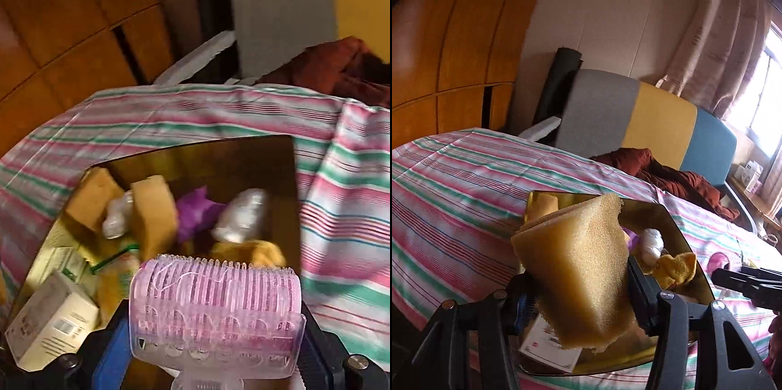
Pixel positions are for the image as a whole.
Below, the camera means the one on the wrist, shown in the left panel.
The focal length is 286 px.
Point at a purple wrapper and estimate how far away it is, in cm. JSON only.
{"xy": [197, 209], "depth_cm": 28.4}
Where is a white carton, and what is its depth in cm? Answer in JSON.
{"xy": [56, 323], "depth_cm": 21.7}
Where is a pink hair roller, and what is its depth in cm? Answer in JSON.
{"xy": [216, 309], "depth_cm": 10.1}
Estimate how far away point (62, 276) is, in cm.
25.1
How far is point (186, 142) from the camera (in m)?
0.419
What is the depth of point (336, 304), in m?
0.210
